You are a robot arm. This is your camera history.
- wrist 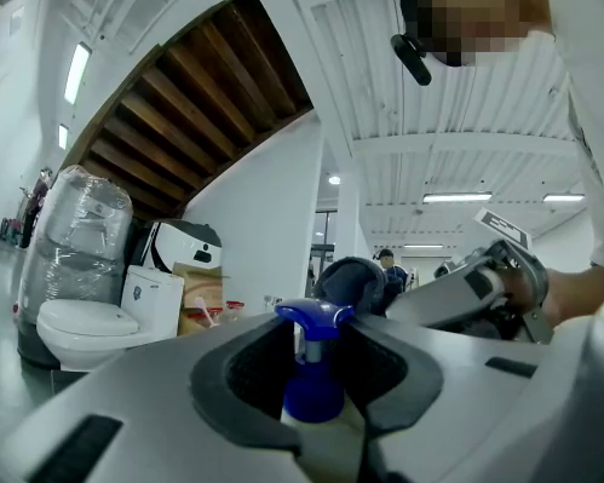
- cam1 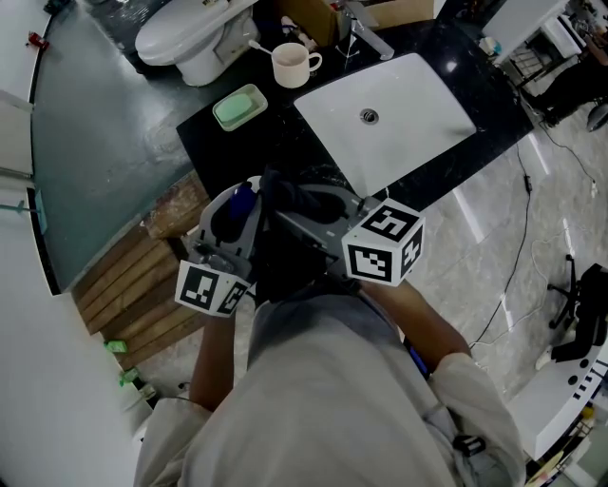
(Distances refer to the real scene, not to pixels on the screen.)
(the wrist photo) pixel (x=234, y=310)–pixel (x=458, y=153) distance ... 3.17 m
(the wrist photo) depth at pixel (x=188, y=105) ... 1.18 m
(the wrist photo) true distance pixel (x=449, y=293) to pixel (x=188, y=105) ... 1.94 m
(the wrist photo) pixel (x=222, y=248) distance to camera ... 1.64 m
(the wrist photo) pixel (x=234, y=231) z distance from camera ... 1.64 m
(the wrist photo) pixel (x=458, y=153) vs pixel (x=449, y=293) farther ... pixel (x=458, y=153)
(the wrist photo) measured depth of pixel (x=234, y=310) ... 1.23 m
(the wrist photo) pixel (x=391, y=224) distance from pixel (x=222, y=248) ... 4.16 m
